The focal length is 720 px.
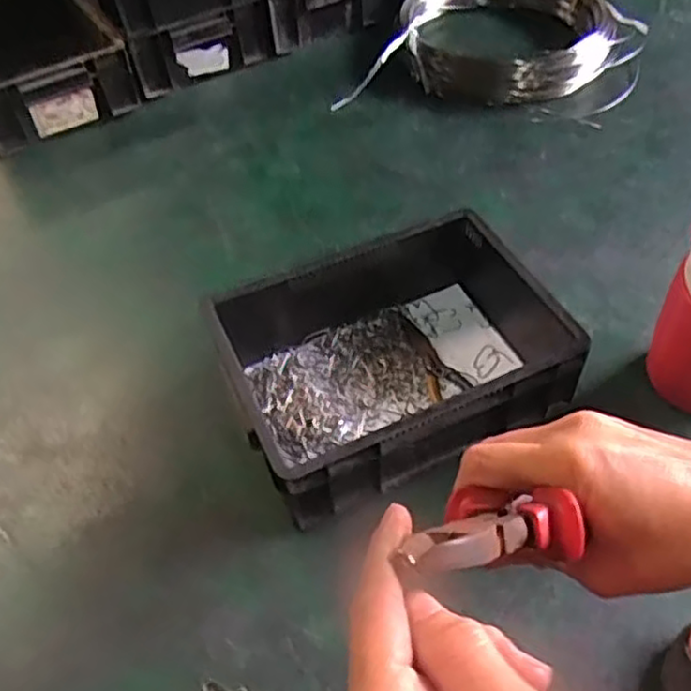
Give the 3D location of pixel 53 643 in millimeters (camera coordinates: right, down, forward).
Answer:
(-259, 266, 661)

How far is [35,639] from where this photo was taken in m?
0.667

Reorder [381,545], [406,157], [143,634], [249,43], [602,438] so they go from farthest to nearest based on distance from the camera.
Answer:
[249,43]
[406,157]
[143,634]
[602,438]
[381,545]

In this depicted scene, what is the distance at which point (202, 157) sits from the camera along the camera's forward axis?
1.170 m

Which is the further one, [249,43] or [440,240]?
[249,43]

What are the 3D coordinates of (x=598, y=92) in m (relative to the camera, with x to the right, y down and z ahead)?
(0.415, -0.414, 1.151)

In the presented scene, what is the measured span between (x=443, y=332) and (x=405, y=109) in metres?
0.492

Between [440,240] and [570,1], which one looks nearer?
[440,240]

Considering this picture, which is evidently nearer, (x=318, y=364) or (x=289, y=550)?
(x=289, y=550)

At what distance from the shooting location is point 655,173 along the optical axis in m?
1.069

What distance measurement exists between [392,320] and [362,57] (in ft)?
2.391

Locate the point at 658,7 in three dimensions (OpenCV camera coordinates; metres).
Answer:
(0.646, -0.696, 1.441)

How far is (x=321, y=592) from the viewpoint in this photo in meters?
0.678

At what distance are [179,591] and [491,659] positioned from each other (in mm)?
551

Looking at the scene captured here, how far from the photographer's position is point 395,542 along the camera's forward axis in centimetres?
23.0

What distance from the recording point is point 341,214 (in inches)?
41.47

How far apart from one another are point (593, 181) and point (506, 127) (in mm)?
176

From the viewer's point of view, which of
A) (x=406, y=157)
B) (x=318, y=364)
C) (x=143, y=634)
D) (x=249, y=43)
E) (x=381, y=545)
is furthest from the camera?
(x=249, y=43)

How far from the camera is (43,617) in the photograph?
67.9cm

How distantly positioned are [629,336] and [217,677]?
59.4 cm

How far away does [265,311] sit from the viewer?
885 millimetres

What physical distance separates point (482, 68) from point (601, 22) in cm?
26.5

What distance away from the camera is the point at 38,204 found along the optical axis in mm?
1084
